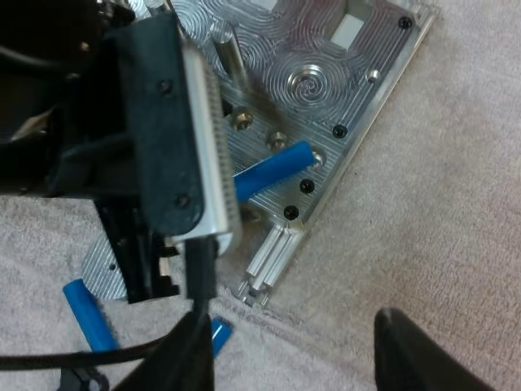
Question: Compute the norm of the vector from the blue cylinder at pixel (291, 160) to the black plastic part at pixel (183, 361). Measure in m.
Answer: 0.261

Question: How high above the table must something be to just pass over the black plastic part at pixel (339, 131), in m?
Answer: 0.058

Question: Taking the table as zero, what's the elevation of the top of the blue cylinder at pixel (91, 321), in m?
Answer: 0.016

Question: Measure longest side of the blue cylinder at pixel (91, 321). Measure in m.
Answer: 0.060

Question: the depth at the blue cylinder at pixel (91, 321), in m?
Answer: 0.385

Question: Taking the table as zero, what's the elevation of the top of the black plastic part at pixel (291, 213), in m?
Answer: 0.058

